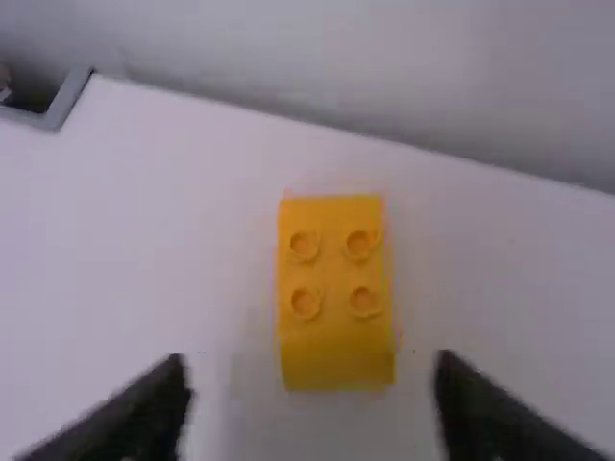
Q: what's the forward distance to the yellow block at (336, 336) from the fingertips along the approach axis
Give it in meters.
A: 0.010 m.
